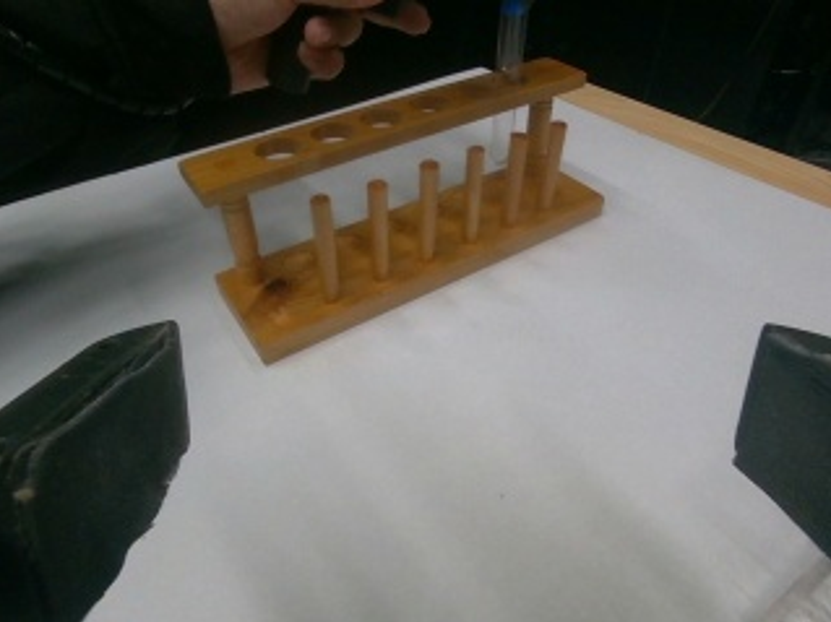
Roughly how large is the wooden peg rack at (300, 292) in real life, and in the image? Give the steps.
Real span ≈ 19.6 cm
Edges: (234, 258), (559, 155)
Span in the image = sqrt((559 - 234)^2 + (258 - 155)^2) = 341 px
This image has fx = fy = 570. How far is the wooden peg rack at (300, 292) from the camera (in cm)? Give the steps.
Distance from the camera = focal length * real span / span in the image = 570 * 19.6 / 341 = 32.8 cm
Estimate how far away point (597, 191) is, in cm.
40.0
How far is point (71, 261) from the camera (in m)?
0.356
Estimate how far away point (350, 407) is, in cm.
26.2
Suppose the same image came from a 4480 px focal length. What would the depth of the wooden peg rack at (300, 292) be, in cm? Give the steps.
Distance from the camera = focal length * real span / span in the image = 4480 * 19.6 / 341 = 257.5 cm
